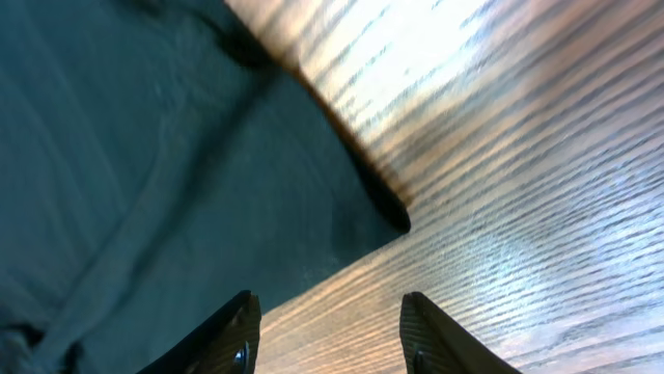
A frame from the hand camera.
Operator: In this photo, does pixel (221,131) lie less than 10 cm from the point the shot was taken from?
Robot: No
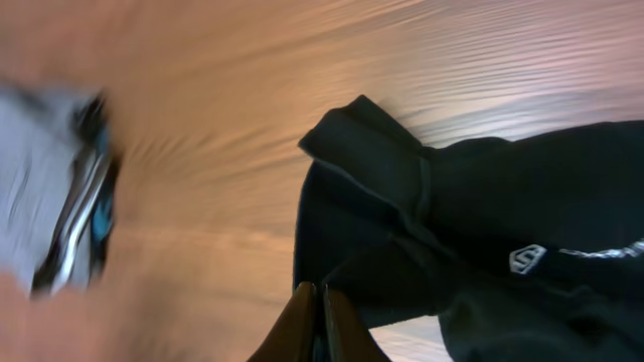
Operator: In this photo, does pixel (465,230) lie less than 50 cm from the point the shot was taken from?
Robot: Yes
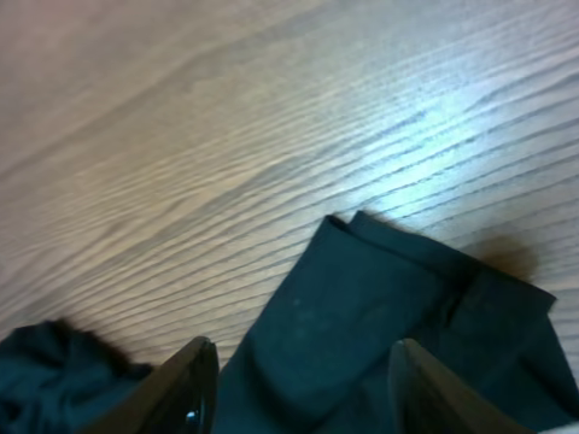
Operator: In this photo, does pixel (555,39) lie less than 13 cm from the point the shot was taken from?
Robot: No
